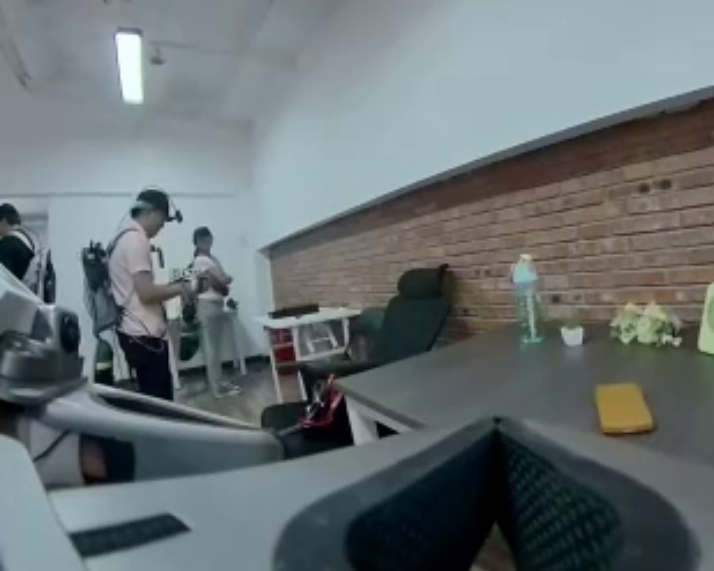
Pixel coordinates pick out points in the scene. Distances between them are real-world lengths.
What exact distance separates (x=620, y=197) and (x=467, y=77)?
32.68 inches

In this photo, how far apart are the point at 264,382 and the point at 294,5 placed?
342.8 centimetres

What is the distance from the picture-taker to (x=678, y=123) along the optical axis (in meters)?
0.67

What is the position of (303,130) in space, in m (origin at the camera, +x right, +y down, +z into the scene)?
(-0.521, -1.316, 3.031)

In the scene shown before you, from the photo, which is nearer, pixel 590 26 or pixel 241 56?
pixel 590 26

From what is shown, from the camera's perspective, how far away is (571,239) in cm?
107.6

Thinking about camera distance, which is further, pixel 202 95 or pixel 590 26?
pixel 202 95

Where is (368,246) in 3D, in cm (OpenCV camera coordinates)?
(7.2, -26.4, 242.6)

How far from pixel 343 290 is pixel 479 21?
2117 millimetres

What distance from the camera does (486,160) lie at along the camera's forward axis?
129.3 cm

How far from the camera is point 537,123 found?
1010 mm

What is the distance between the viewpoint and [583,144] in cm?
97.9

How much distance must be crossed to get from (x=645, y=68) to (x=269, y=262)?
15.433 ft

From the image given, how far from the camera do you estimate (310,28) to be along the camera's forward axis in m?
2.80

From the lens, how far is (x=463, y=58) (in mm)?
1288

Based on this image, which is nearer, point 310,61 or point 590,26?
point 590,26

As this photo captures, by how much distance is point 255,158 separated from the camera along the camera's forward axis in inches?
185.30

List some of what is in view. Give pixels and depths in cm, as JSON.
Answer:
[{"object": "calculator", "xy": [625, 405], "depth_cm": 42.2}]
